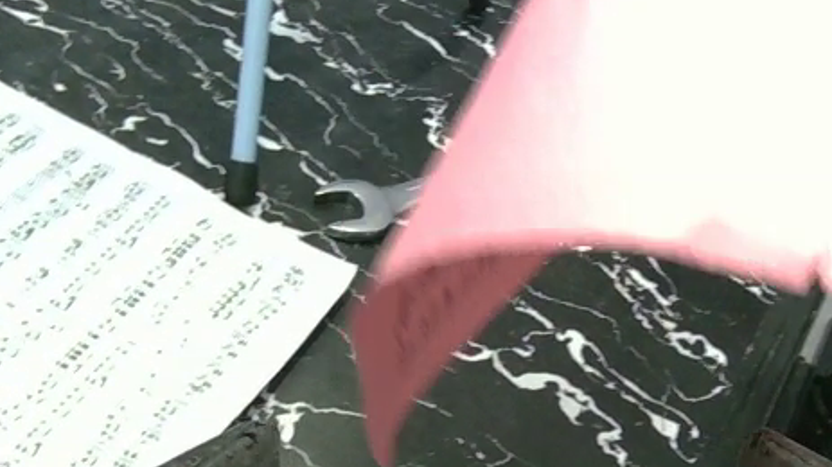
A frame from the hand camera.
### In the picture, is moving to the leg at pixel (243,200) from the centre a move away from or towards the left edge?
Towards

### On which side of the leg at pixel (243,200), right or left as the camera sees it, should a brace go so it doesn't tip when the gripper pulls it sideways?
Right

